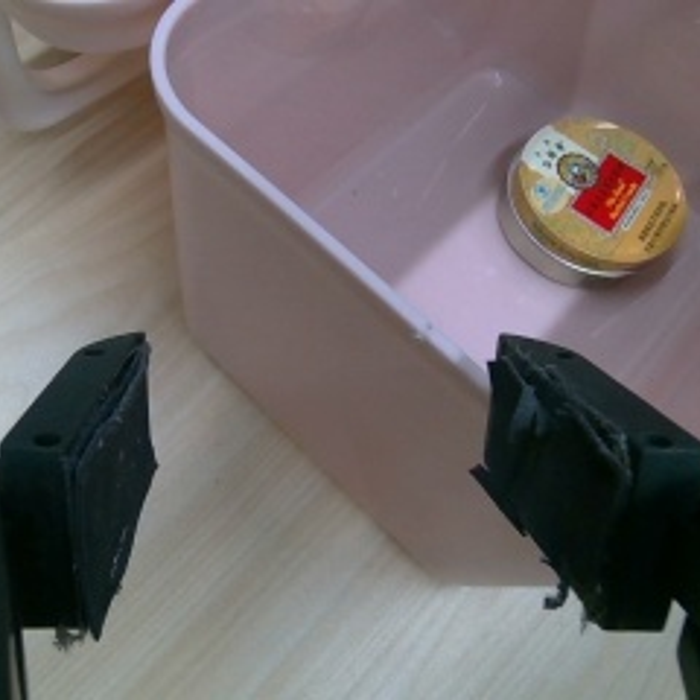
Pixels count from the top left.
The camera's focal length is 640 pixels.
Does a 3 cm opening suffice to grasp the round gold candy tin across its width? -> No
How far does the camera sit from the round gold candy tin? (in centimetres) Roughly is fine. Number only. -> 25
